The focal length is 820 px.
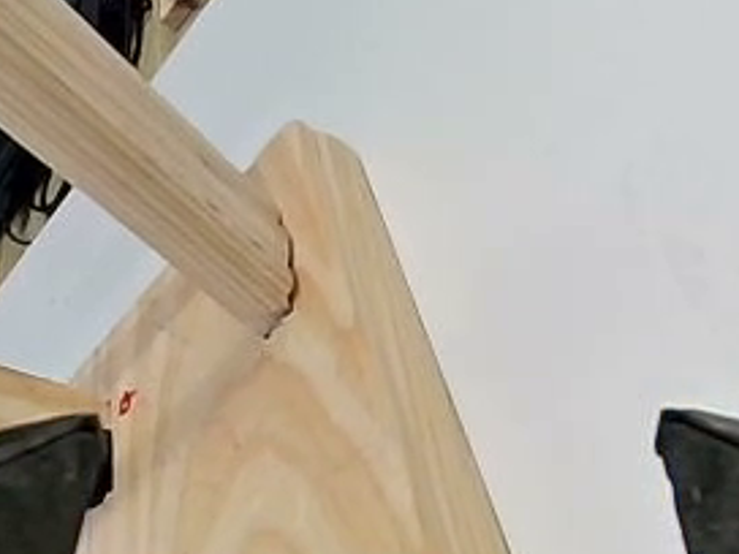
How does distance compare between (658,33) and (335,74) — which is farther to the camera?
(335,74)

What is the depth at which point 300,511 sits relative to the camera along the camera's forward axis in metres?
0.174

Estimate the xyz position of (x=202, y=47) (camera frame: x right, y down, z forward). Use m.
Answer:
(-0.077, -0.105, 0.400)

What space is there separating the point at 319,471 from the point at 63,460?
0.092 meters

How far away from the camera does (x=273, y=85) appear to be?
32.7cm

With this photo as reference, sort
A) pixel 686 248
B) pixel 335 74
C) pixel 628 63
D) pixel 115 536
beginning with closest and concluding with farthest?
pixel 686 248, pixel 628 63, pixel 115 536, pixel 335 74

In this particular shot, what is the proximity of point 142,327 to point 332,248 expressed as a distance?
0.094 metres

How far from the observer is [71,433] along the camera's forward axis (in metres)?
0.092

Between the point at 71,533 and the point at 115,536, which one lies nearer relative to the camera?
the point at 71,533

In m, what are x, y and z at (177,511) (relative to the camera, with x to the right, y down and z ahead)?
(-0.050, 0.061, 0.209)

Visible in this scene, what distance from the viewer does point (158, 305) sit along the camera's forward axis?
0.870 feet

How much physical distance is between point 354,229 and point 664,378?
91mm

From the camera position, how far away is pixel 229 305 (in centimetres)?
20.6

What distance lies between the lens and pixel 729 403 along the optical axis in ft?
0.463

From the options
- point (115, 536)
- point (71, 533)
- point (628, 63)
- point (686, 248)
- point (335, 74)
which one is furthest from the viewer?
point (335, 74)

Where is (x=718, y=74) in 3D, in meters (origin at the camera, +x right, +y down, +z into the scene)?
(0.071, -0.040, 0.173)

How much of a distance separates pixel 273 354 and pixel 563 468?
0.262 ft

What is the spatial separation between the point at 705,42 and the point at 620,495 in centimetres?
9.7

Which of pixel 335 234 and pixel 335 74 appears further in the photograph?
pixel 335 74

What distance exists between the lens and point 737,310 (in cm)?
14.7

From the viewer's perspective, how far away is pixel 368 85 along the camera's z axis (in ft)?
0.897

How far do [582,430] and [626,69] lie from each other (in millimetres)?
85

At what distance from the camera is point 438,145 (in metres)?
0.233
